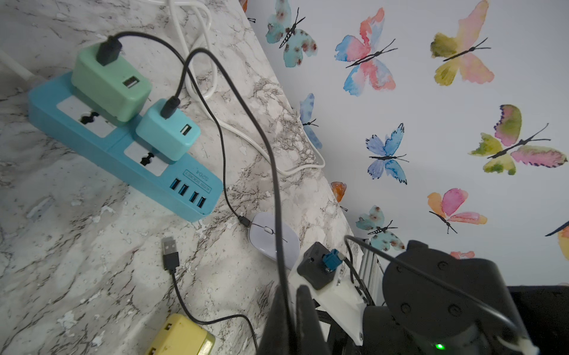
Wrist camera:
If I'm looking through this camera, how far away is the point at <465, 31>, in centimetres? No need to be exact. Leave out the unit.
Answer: 36
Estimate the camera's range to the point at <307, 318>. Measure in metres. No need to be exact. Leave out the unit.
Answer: 0.07
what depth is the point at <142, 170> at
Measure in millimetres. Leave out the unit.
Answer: 185
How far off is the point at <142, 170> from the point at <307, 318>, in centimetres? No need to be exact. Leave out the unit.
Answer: 19
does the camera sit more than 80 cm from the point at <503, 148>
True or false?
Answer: false
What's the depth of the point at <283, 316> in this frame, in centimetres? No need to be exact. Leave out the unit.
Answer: 7
